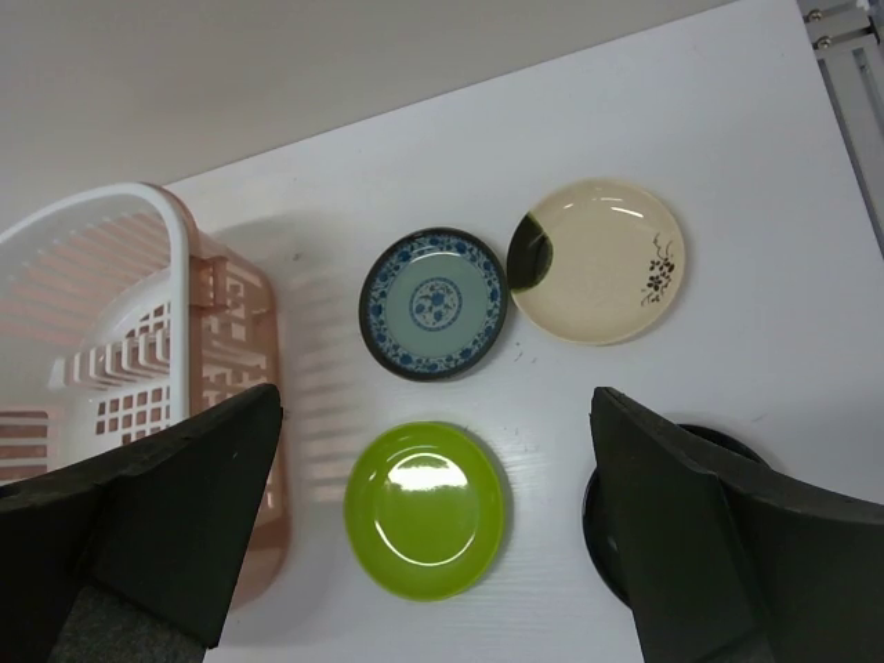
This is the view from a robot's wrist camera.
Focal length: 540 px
Input: What is the Euclidean distance from the gripper fingertips to the blue patterned plate at (434, 304), in inches? Leave out the unit.
Output: 14.9
Input: What is the fingertip distance to the lime green plate at (426, 508), in inches? Leave out the unit.
Output: 14.2
Input: side-to-side offset of the cream plate at (600, 263) from fingertips
I need it in inches. Leave out the unit. Use signs: + is right.
Output: +5.2
Input: Tell me how much farther the gripper must advance to line up with the cream plate at (600, 263). I need it in inches. Leave out the unit.
Output: 10.8
